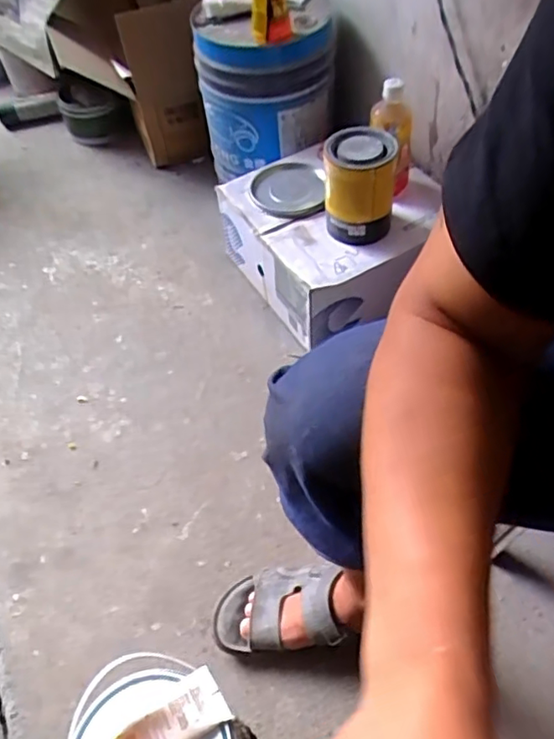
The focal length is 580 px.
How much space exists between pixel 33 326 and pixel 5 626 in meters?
0.561

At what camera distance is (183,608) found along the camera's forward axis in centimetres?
76.0

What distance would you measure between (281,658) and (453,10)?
0.960m

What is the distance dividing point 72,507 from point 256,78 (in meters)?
0.840

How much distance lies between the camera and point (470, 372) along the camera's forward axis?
30.1 cm

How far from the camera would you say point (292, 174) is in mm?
1095

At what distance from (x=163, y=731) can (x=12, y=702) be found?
0.984 feet

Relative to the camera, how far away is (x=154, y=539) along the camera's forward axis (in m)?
0.829

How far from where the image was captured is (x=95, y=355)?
3.470ft

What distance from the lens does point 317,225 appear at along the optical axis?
3.313 feet

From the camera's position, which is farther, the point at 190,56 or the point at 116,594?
the point at 190,56

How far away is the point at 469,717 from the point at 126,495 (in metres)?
0.718

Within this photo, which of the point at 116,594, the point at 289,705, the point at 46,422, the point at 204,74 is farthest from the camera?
the point at 204,74

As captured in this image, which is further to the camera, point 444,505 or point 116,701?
point 116,701

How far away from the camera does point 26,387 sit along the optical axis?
3.368 feet

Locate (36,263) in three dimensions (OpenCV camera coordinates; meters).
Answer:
(-0.501, -0.220, 1.221)

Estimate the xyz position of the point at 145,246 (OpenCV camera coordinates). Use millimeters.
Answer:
(-289, -271, 1284)

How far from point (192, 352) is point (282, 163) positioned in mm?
409

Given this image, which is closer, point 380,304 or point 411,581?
point 411,581

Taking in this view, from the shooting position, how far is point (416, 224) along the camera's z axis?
98.4cm

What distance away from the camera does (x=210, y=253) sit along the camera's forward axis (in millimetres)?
1230

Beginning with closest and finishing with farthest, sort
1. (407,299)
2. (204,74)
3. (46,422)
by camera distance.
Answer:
1. (407,299)
2. (46,422)
3. (204,74)

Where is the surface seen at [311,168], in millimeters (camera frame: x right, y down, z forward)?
(65, -375, 1084)
